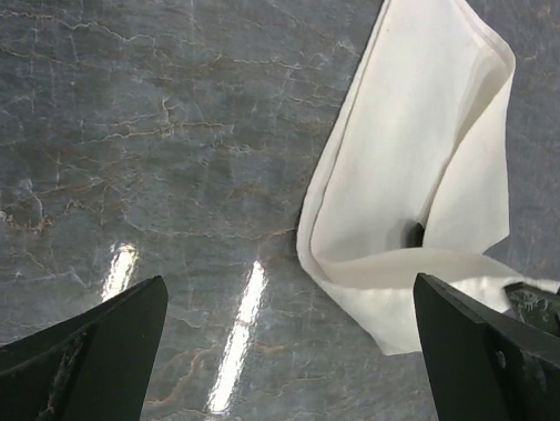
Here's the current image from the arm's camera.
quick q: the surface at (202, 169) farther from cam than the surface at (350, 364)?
no
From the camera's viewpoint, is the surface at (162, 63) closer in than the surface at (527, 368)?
no
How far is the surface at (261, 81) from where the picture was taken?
Looks like 30.1 centimetres.
